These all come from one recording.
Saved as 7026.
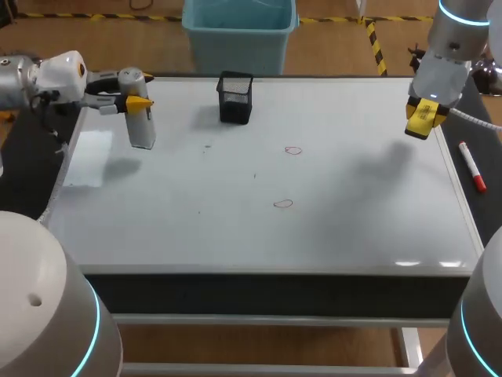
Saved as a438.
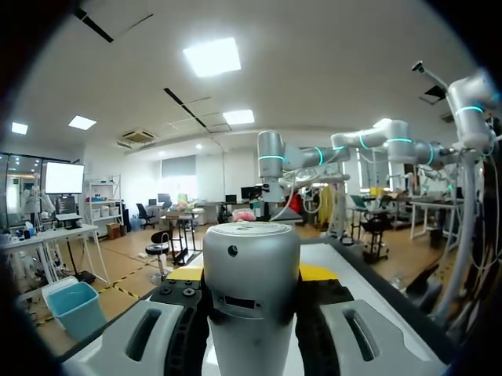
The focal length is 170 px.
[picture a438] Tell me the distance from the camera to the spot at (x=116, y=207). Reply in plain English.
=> The spot at (x=116, y=207) sits about 3.48 m away.
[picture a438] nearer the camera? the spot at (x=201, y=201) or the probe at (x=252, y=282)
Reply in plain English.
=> The probe at (x=252, y=282) is nearer.
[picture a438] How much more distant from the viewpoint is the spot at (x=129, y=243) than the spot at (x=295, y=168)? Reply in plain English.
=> It's 2.13 m deeper.
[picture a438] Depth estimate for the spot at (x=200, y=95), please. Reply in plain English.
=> Maybe 2.25 m.
